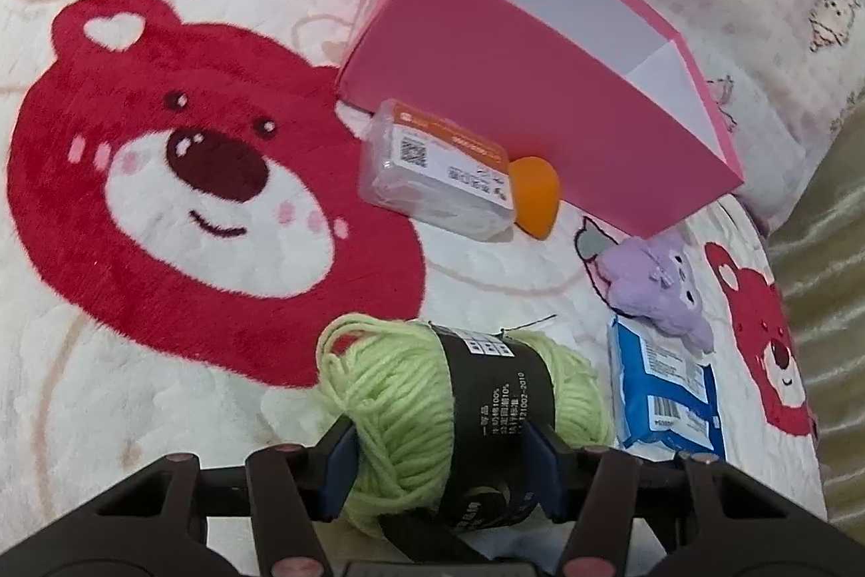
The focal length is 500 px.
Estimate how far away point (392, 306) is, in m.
0.237
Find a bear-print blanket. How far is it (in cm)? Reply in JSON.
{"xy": [34, 364], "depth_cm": 13.4}
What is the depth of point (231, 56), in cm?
23.8
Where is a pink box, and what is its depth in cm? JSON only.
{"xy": [534, 99], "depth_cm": 26.6}
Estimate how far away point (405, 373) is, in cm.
14.3
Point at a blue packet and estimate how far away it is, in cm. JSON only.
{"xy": [665, 396], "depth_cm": 28.0}
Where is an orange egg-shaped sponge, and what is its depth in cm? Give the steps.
Position in the image: (537, 196)
Edge pixels: (531, 156), (543, 238)
Apparent size = √((543 − 531)² + (238 − 156)²) = 83 px
Real size ≈ 5.4 cm
Distance = focal length × real size ÷ apparent size = 500 × 5.4 ÷ 83 = 32.5 cm
